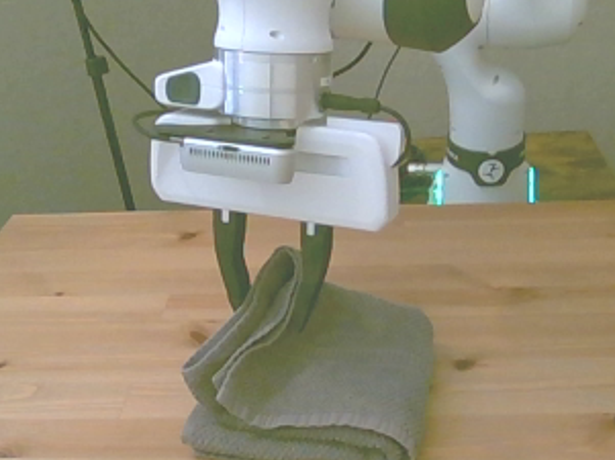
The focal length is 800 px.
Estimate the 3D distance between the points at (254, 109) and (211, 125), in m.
0.053
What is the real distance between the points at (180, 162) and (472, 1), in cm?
25.6
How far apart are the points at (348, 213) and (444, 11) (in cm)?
16.3
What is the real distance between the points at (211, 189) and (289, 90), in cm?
11.1
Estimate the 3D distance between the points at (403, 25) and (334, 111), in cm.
8.3
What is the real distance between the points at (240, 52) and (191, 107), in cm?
7.1
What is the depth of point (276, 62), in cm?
55.8
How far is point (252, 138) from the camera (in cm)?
60.8
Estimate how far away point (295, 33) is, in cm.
55.8
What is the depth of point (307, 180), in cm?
60.2
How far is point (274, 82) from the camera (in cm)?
56.3
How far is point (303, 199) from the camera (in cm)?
60.8
